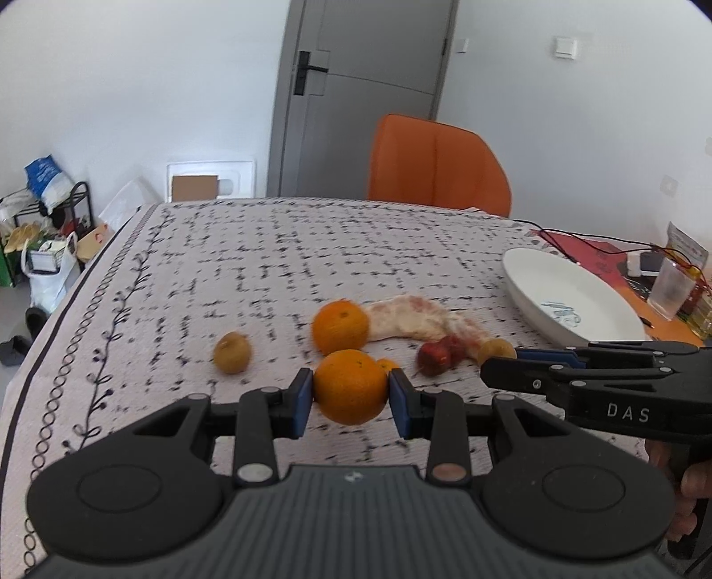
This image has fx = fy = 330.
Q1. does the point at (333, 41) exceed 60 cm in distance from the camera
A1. Yes

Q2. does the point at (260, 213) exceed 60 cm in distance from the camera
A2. No

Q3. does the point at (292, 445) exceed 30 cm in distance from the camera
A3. No

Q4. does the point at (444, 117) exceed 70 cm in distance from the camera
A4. Yes

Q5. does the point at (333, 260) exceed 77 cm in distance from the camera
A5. No

